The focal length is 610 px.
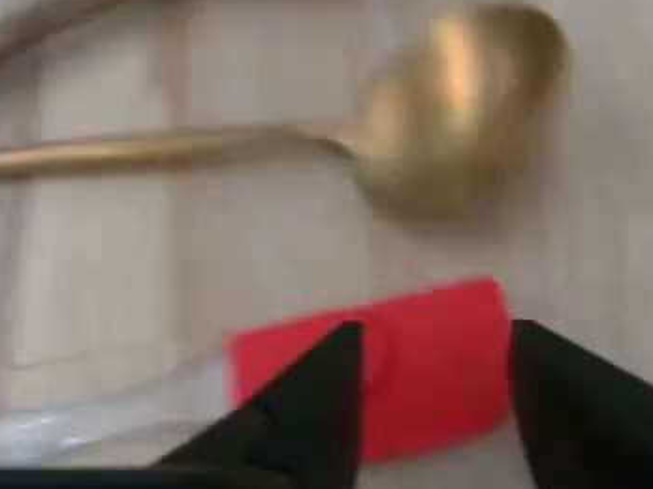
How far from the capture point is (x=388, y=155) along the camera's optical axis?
13.1 centimetres

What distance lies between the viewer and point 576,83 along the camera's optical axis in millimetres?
142

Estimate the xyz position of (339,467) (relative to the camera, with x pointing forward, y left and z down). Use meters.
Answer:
(0.078, -0.002, 0.029)

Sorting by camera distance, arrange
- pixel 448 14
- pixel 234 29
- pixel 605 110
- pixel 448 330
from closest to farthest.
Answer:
pixel 448 330 < pixel 605 110 < pixel 448 14 < pixel 234 29

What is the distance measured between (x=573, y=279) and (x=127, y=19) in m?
0.160

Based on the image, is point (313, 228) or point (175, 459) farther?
point (313, 228)

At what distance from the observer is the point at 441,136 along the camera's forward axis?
0.121 metres

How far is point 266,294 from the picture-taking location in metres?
0.148

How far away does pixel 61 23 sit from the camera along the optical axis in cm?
20.2

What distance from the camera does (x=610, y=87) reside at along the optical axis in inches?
5.47

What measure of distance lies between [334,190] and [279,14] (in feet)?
0.210

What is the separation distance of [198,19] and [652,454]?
6.93 inches

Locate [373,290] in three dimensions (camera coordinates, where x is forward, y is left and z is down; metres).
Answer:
(0.139, -0.011, 0.011)

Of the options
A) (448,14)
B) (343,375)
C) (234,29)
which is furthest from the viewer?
(234,29)

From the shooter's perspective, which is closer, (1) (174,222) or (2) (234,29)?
(1) (174,222)

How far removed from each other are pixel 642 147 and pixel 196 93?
121 millimetres

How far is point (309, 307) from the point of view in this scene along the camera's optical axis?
0.143 meters

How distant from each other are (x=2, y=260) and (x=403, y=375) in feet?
0.409

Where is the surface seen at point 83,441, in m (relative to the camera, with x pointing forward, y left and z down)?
(0.149, 0.057, 0.046)

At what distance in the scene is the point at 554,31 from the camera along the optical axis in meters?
0.120

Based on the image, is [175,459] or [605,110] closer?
[175,459]

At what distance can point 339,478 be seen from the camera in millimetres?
79
